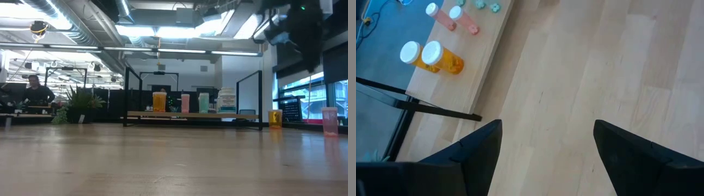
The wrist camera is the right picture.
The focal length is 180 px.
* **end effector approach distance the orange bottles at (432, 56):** 9 in.
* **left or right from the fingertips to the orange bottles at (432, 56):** Left.
